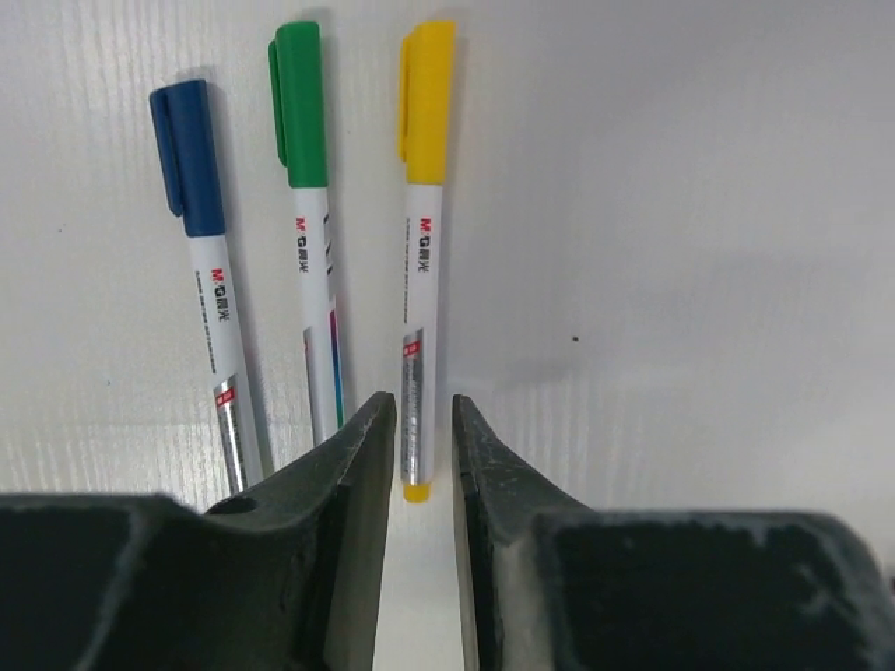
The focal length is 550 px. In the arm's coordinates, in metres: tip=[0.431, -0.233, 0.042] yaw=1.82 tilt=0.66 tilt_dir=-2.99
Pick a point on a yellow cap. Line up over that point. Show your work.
Yellow cap: pixel (427, 49)
Going straight down, the gripper lands at: (444, 380)
Gap right in the image ≈ -0.005 m
Gap up in the image ≈ 0.094 m
Image right, in the arm's axes = (cos(yaw), sin(yaw)) = (cos(1.82), sin(1.82)) = (-0.247, 0.969)
Image up, in the arm's axes = (-sin(yaw), cos(yaw)) = (-0.969, -0.247)
Move = gap right · image right + gap up · image up = -0.005 · (-0.247, 0.969) + 0.094 · (-0.969, -0.247) = (-0.090, -0.028) m
Goal = tip + move = (0.431, -0.233) + (-0.090, -0.028) = (0.341, -0.261) m
Distance to move = √((-0.090)² + (-0.028)²) = 0.094 m
Already lined up (within 0.02 m)? 0.094 ≥ 0.02, so no
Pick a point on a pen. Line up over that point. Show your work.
Pen: pixel (182, 118)
Going straight down, the gripper lands at: (444, 380)
Gap right in the image ≈ -0.070 m
Gap up in the image ≈ 0.077 m
Image right, in the arm's axes = (cos(yaw), sin(yaw)) = (cos(1.82), sin(1.82)) = (-0.247, 0.969)
Image up, in the arm's axes = (-sin(yaw), cos(yaw)) = (-0.969, -0.247)
Move = gap right · image right + gap up · image up = -0.070 · (-0.247, 0.969) + 0.077 · (-0.969, -0.247) = (-0.057, -0.087) m
Goal = tip + move = (0.431, -0.233) + (-0.057, -0.087) = (0.374, -0.320) m
Distance to move = √((-0.057)² + (-0.087)²) = 0.104 m
Already lined up (within 0.02 m)? 0.104 ≥ 0.02, so no
